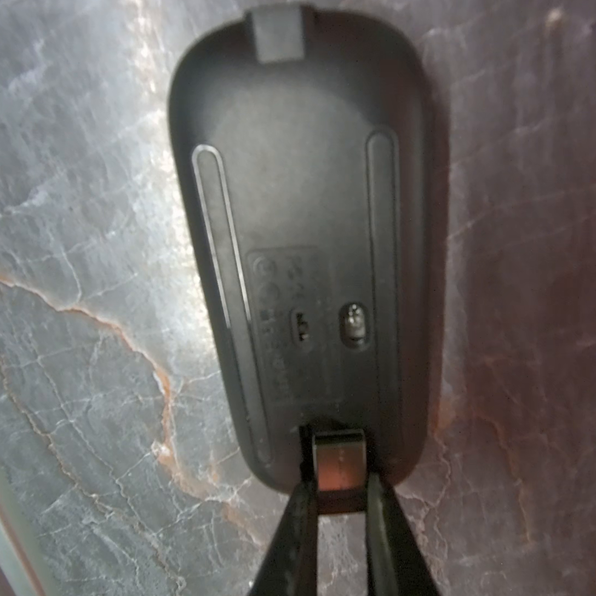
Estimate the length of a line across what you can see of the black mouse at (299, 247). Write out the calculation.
Actual size ≈ 6.4 cm
Opposite edges: (195, 259), (445, 231)
Size in the image = √((445 − 195)² + (259 − 231)²) = 252 px
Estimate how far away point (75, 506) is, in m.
0.130
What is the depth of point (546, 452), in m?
0.126
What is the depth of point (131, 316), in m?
0.107
